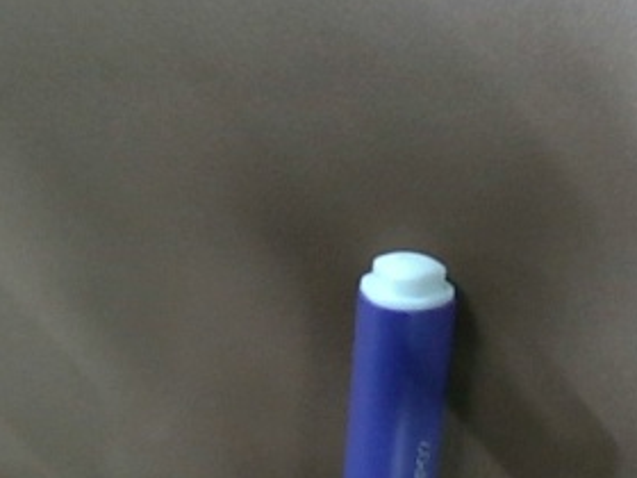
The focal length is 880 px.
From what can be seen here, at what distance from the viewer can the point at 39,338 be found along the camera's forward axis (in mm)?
165

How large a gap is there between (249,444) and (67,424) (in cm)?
3.4

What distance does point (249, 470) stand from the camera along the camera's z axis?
16.2cm

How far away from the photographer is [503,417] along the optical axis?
14.9cm

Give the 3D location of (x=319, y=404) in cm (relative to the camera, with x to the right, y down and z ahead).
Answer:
(0.1, 2.9, 15.6)

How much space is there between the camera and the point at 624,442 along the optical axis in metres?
0.145

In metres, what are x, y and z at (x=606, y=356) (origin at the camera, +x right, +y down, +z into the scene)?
(0.048, 0.019, 0.142)

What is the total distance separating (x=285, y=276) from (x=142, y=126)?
0.112 ft

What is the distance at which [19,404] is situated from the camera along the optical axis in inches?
6.67

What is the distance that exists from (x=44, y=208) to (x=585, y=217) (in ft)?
0.300

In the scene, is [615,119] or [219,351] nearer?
[615,119]

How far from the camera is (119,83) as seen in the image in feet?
0.489

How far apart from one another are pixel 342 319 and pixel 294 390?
0.016m

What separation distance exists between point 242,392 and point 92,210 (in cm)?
4.0

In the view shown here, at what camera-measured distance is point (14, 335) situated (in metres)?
0.166

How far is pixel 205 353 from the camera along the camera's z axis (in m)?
0.158

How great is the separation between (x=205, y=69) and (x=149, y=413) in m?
0.062

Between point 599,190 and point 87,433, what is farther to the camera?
point 87,433

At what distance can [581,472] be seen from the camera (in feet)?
0.486

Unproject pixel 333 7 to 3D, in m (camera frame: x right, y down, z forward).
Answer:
(0.003, -0.036, 0.138)
